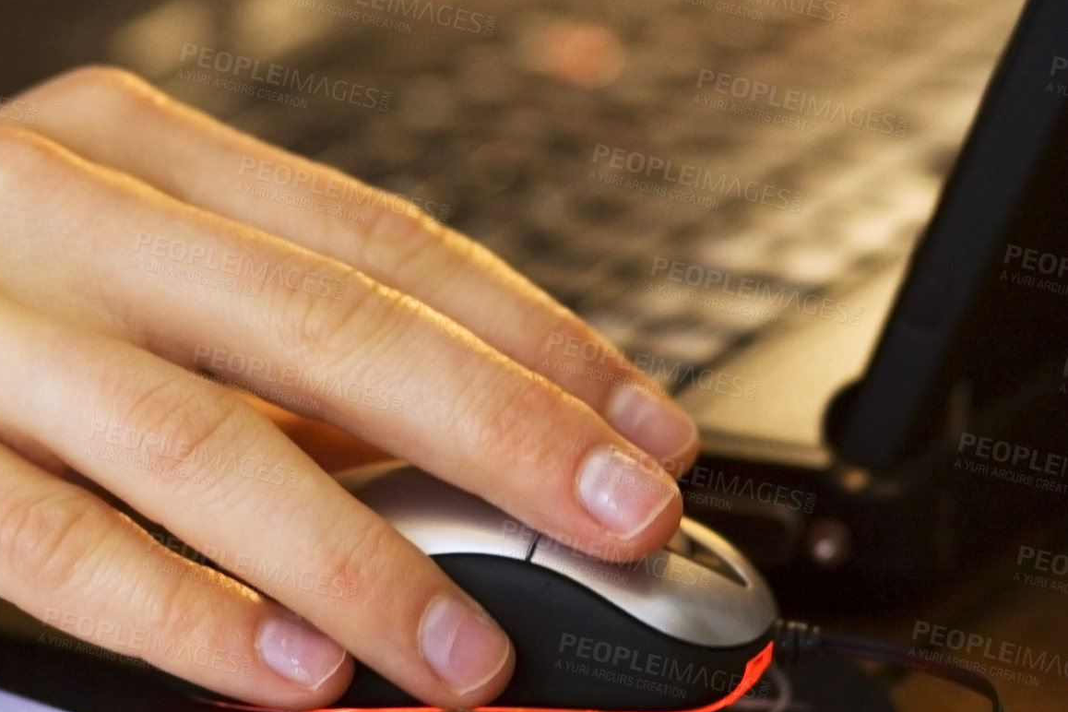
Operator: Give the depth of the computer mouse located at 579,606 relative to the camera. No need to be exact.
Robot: 37 cm
